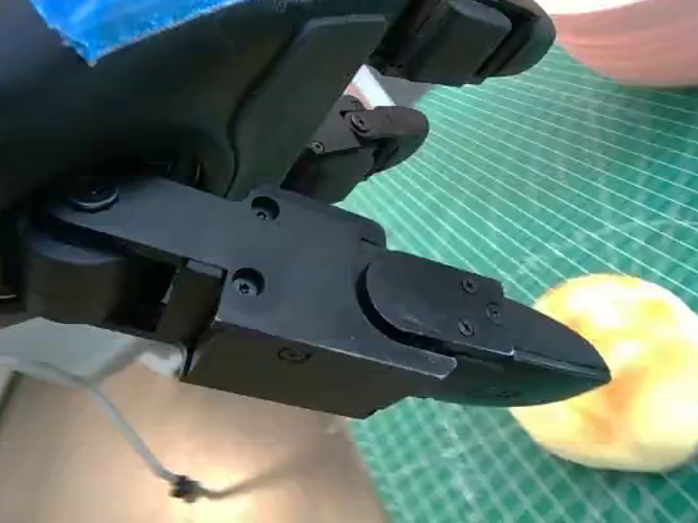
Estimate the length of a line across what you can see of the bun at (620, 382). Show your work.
Physical span: about 7.1 cm
Edges: (601, 468), (644, 279)
Apparent span = sqrt((644 - 601)^2 + (468 - 279)^2) = 194 px
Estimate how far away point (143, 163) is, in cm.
6.5
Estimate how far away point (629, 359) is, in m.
0.168
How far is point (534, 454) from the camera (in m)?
0.212
